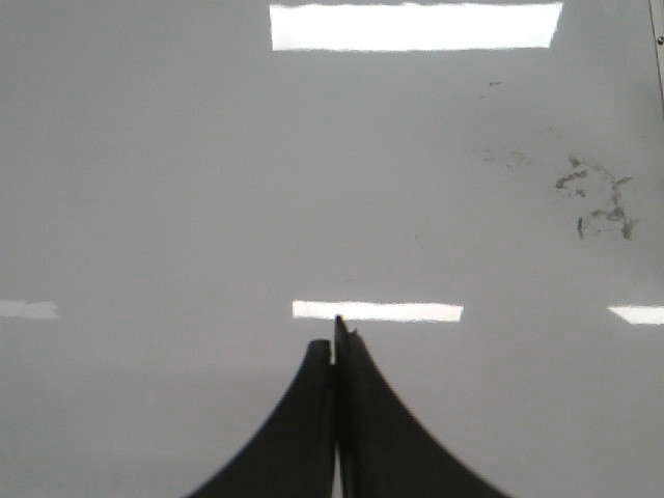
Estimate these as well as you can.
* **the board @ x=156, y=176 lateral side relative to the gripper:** Left.
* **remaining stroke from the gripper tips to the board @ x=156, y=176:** 251 millimeters.
